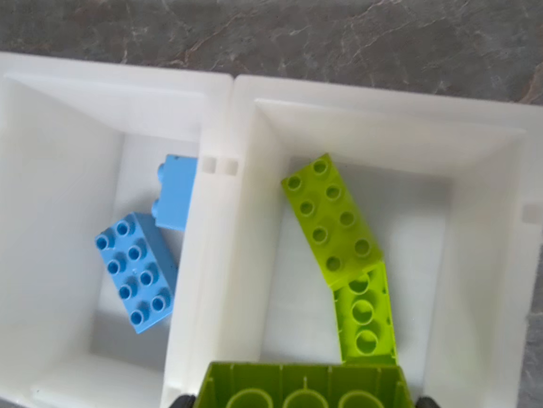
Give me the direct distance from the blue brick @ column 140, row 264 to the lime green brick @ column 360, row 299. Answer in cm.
I get 13.3 cm.
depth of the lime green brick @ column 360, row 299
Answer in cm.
About 17.8 cm from the camera.
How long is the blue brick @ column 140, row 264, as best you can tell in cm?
It's 6.2 cm long.
